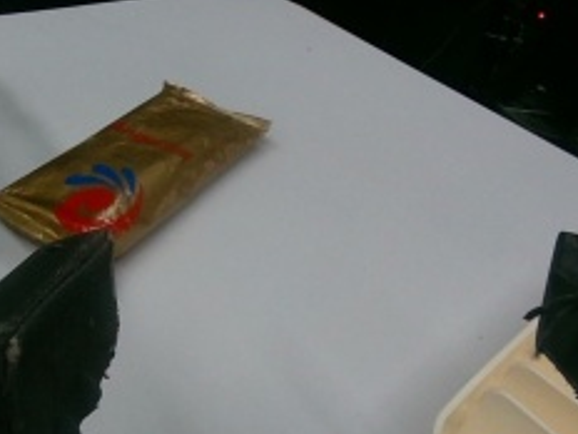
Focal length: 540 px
Need to know the nearer one: the spot at pixel 290,200 or the spot at pixel 297,83.
Answer: The spot at pixel 290,200
What distance separates the spot at pixel 564,300 from the camera? Answer in cm.
Answer: 8.6 centimeters
Please give distance of the spot at pixel 290,420 from the spot at pixel 290,200. Answer in cm.
Answer: 16.7 centimeters
